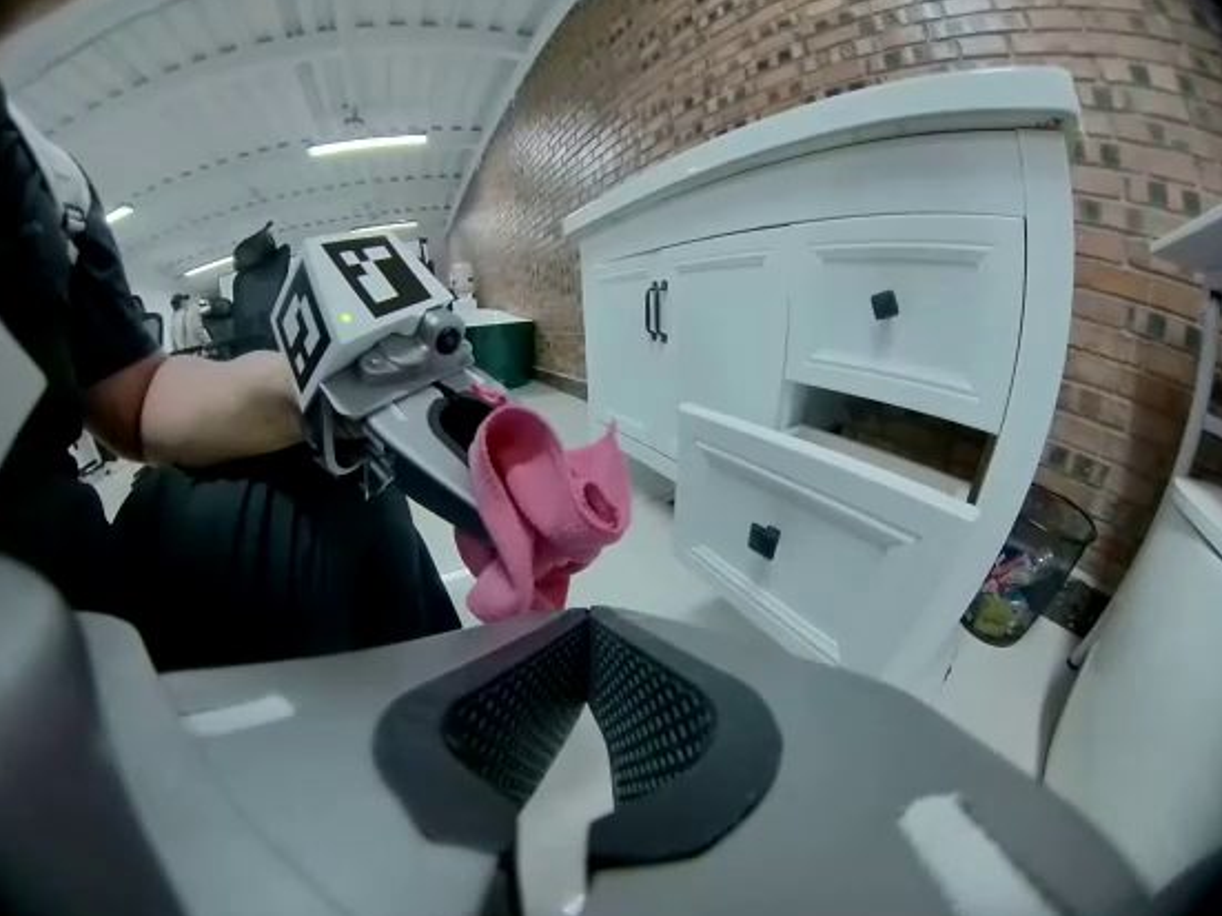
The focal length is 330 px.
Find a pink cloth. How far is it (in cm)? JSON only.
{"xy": [537, 504], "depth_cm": 13.7}
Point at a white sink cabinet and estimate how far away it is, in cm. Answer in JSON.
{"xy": [830, 304], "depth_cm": 36.3}
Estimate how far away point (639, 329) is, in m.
0.75
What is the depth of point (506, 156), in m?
2.40
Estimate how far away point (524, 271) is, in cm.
256.9
